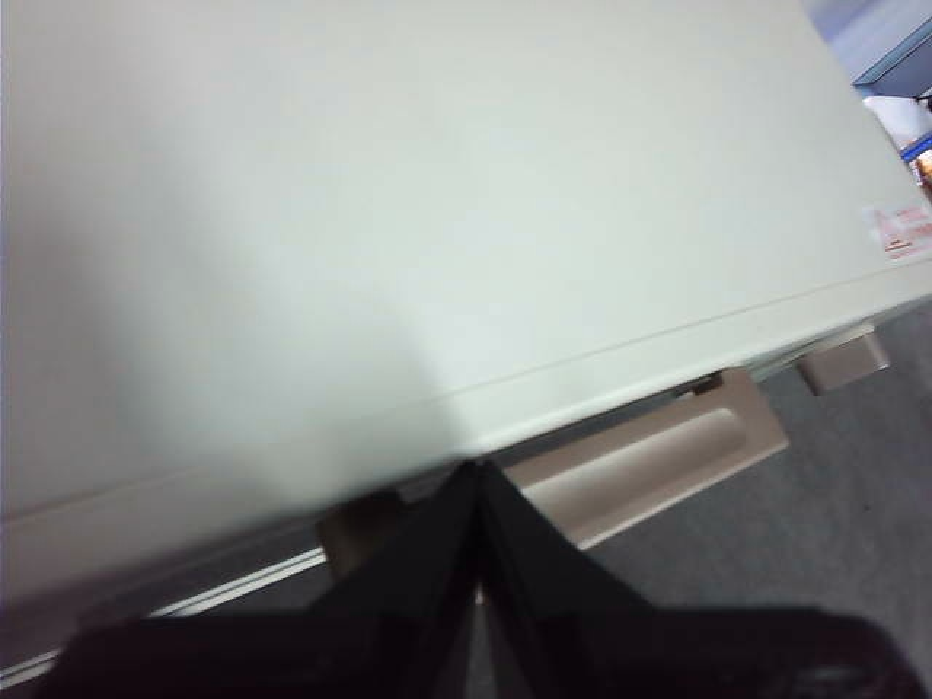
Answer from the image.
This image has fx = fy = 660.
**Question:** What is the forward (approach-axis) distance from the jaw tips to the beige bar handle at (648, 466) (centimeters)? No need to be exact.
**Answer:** 4 centimeters.

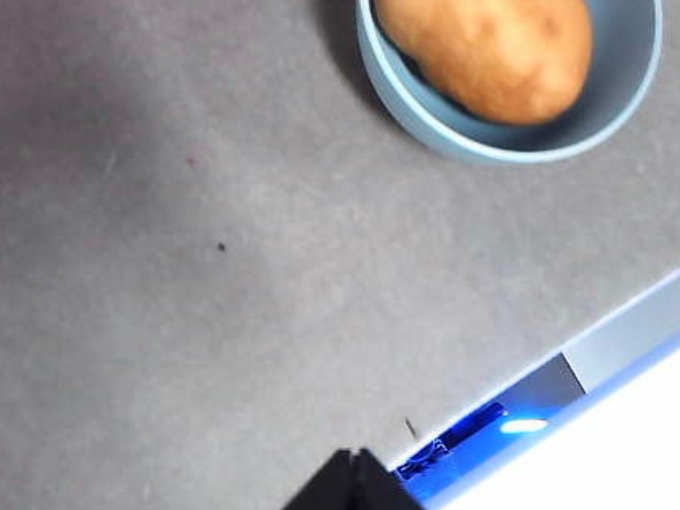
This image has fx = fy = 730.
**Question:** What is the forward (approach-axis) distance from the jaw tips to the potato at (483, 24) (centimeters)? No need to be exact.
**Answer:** 19 centimeters.

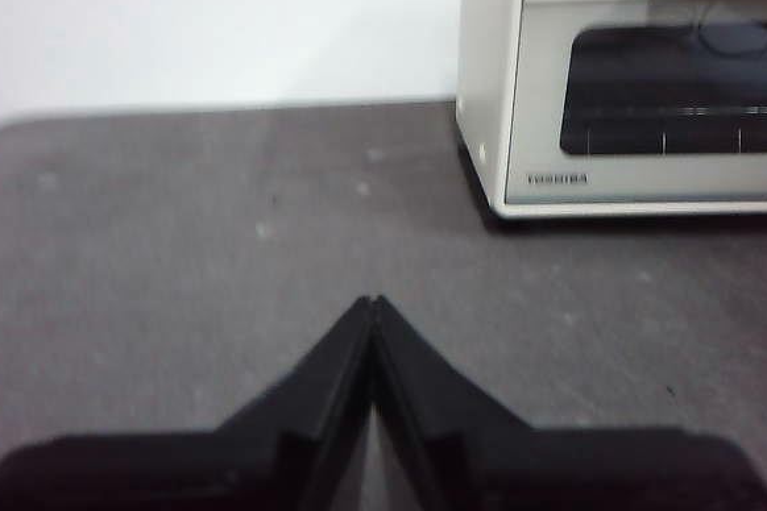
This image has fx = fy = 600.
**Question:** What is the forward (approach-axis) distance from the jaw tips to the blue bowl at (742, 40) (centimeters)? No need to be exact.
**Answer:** 27 centimeters.

